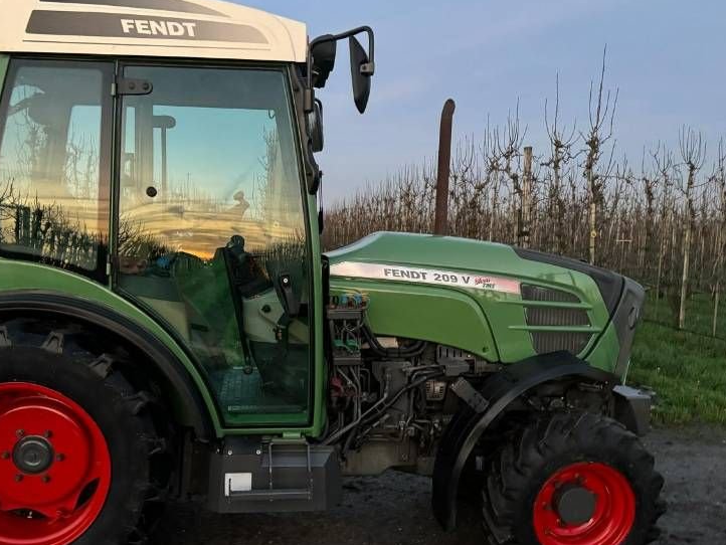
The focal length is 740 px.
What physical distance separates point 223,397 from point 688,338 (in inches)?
409

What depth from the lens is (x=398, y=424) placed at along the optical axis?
3647 mm

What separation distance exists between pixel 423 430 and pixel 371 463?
30cm

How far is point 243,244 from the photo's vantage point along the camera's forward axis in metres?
3.26

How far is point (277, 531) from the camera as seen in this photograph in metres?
3.94

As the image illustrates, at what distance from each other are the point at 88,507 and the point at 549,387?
2.18m

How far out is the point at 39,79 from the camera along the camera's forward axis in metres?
3.11

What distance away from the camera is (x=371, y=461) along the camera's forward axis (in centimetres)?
366

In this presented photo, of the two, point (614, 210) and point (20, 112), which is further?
point (614, 210)

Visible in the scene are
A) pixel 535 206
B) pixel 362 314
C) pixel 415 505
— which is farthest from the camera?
pixel 535 206

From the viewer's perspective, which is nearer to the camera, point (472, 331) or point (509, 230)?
point (472, 331)

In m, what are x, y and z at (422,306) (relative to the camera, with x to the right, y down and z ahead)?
(0.29, 0.17, 3.65)

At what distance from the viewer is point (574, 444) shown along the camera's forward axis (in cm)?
332

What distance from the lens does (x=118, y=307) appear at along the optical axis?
123 inches

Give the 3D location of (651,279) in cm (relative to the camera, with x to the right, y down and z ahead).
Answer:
(668, 17, 1782)

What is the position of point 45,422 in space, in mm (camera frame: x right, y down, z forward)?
(-1353, 640, 3064)

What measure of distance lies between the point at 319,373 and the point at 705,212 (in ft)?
49.3

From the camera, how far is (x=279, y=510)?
316 cm

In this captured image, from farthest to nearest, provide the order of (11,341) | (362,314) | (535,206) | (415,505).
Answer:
1. (535,206)
2. (415,505)
3. (362,314)
4. (11,341)

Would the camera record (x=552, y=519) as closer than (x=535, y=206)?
Yes

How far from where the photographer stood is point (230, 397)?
3.28 meters

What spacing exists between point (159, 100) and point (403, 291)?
1.44 m

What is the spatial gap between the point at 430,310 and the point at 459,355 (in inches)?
11.0
